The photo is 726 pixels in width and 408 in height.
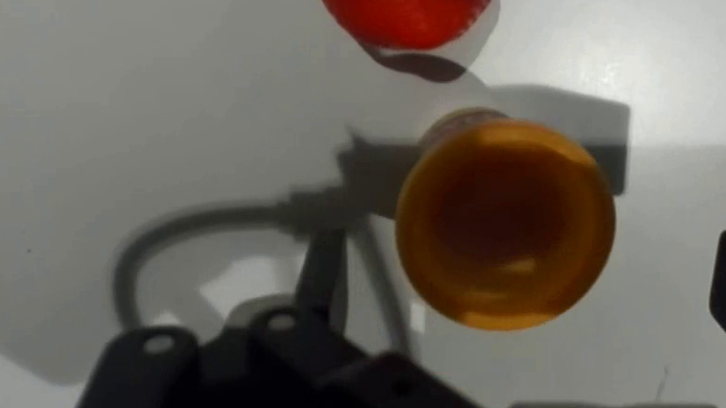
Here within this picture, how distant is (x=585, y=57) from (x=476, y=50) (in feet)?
0.107

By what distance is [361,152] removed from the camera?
21.0 centimetres

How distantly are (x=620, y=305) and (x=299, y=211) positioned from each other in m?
0.109

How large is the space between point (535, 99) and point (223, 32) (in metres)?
0.094

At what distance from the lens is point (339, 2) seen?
15.9 centimetres

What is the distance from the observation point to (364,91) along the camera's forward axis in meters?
0.204

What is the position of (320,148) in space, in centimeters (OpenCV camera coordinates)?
(-1.3, -1.7, 21.0)

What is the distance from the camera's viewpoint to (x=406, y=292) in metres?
0.225

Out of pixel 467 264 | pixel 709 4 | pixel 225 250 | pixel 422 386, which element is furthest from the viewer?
pixel 225 250

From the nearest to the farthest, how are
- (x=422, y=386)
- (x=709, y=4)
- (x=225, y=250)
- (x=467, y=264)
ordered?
(x=422, y=386), (x=467, y=264), (x=709, y=4), (x=225, y=250)

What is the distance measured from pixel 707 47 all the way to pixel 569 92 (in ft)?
0.138

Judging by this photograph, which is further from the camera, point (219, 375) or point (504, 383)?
point (504, 383)

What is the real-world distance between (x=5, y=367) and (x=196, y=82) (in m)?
0.119

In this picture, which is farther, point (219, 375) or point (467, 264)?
point (467, 264)

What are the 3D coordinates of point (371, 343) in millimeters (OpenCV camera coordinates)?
(3, 46, 232)

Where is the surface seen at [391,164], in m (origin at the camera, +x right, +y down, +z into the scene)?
(0.009, -0.012, 0.211)

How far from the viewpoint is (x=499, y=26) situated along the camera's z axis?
195 millimetres

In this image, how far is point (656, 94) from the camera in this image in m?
0.200

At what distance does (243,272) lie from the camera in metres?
0.225

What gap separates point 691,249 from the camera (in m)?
0.216

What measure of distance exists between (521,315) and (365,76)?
3.25 inches

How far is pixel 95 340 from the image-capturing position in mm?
235

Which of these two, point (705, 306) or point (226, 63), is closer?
point (226, 63)
